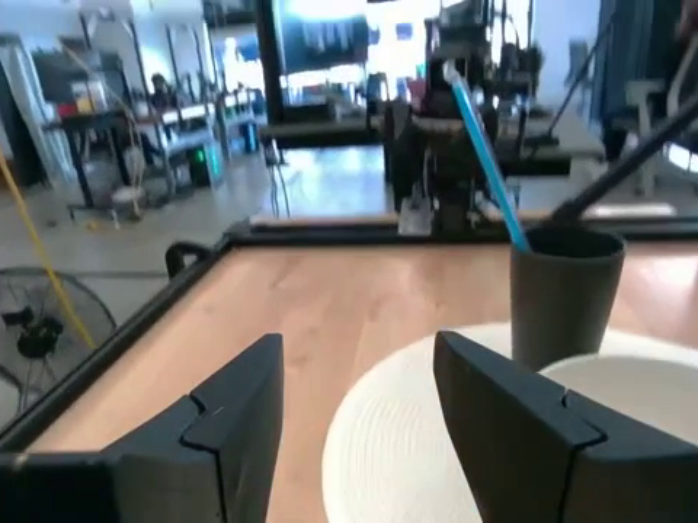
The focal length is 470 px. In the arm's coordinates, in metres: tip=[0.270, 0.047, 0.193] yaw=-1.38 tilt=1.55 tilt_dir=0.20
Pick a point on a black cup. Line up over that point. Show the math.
Black cup: pixel (564, 276)
Spot straight below the gripper: below the picture
Gap right in the picture ≈ 0.153 m
Gap up in the picture ≈ 0.204 m
Picture right, in the arm's axes = (cos(yaw), sin(yaw)) = (cos(-1.38), sin(-1.38)) = (0.190, -0.982)
Picture up, in the arm's axes = (-sin(yaw), cos(yaw)) = (0.982, 0.190)
Move = gap right × picture right + gap up × picture up = 0.153 × (0.190, -0.982) + 0.204 × (0.982, 0.190) = (0.229, -0.111) m
Target = tip + move = (0.270, 0.047) + (0.229, -0.111) = (0.499, -0.064) m
Length of the move = √(0.229² + (-0.111)²) = 0.254 m
Lined up already (within 0.02 m)? 0.254 ≥ 0.02, so no
